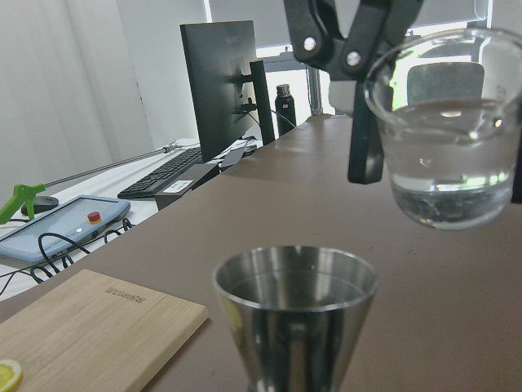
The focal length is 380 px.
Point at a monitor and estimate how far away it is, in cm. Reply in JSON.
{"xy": [227, 79], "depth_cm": 103.9}
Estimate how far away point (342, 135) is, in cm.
110.4
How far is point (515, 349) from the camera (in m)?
0.362
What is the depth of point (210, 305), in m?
0.486
